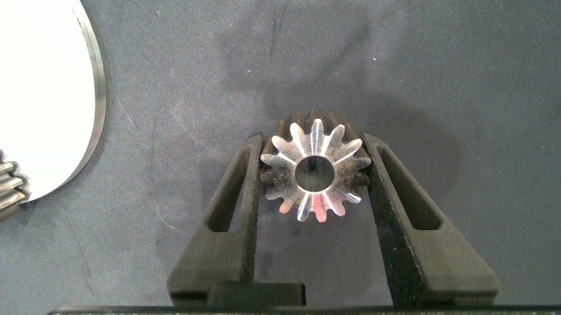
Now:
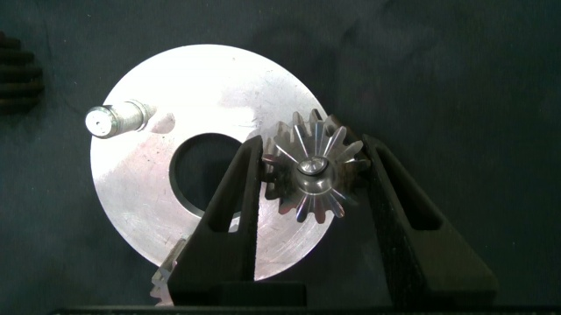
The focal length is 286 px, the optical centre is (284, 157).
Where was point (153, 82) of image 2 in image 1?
out of view
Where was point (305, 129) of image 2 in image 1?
moved
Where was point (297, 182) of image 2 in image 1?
moved
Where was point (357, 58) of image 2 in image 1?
out of view
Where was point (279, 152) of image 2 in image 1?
moved
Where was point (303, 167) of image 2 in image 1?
moved
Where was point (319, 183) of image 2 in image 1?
moved
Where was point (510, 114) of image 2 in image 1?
out of view
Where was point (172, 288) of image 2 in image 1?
on the gripper
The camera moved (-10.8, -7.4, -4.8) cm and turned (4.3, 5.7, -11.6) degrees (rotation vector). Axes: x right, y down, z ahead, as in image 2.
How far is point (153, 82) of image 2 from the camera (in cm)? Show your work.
In image 1: out of view, so can't triangulate
Depth ≈ 14.3 cm
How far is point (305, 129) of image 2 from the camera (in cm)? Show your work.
In image 1: it moved, so can't triangulate
Depth ≈ 10.8 cm
